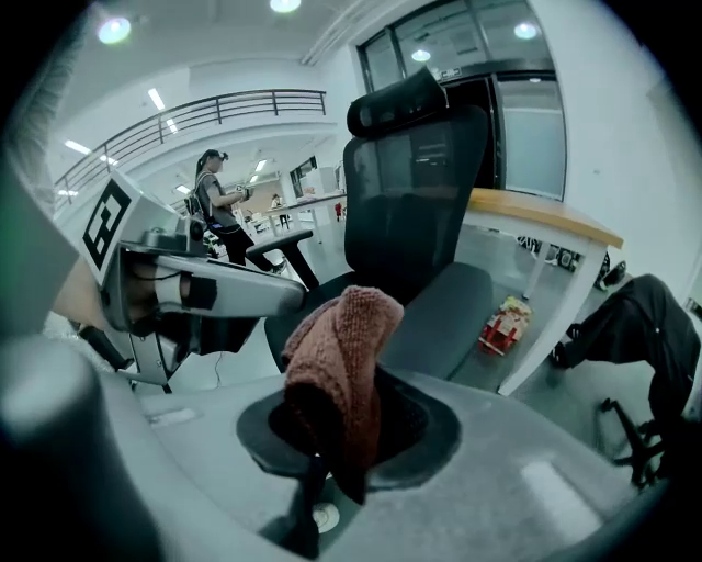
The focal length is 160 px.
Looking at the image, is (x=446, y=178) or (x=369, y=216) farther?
(x=369, y=216)

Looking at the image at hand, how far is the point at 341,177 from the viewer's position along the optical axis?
11.067ft

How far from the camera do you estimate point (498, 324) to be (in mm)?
701

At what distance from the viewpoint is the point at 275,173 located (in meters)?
5.645

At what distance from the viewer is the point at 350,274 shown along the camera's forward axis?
737 mm

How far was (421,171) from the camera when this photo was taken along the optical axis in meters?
0.378

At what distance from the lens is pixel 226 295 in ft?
0.295

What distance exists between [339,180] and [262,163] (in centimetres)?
280.2

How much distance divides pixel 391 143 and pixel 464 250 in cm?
174.0

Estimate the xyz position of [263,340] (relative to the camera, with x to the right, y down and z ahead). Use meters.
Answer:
(-0.643, 0.405, 1.090)

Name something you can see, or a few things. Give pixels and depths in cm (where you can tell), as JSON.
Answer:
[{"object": "chair", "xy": [422, 188], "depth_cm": 39.1}, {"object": "person", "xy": [214, 192]}, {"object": "desk", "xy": [538, 225]}, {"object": "cloth", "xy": [341, 363]}]

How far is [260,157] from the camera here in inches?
146.08

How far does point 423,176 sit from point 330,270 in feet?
5.022

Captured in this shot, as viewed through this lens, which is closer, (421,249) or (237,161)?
(421,249)

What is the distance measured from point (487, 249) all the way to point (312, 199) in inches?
81.49

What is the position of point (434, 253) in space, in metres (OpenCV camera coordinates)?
(0.222, -0.086, 0.419)

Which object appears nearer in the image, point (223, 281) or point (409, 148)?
point (223, 281)

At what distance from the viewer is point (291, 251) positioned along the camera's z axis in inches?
22.87
